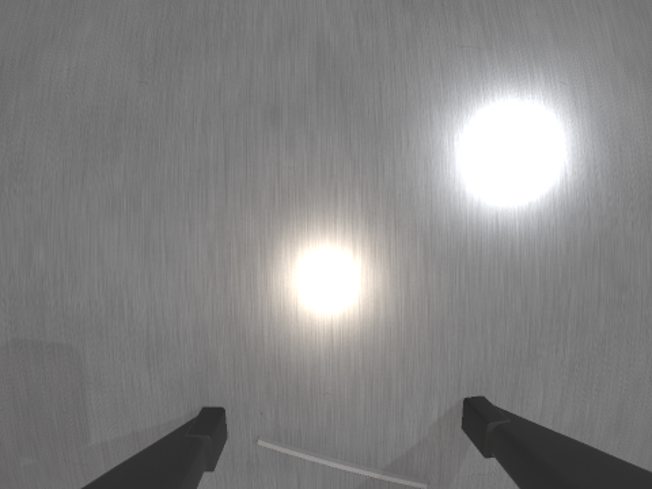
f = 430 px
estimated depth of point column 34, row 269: 13.5 centimetres.
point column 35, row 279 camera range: 13.5 centimetres.
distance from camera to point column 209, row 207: 13.6 centimetres.
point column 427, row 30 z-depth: 13.7 centimetres.
